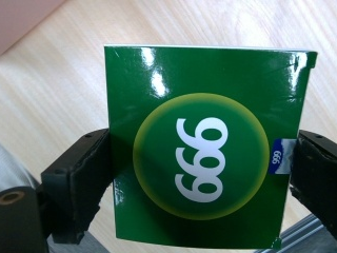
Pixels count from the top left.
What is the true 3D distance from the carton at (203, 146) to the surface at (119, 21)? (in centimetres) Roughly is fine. Best guess: 17 centimeters.
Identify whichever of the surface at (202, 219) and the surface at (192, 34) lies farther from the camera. I think the surface at (192, 34).
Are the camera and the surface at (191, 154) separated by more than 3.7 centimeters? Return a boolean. true
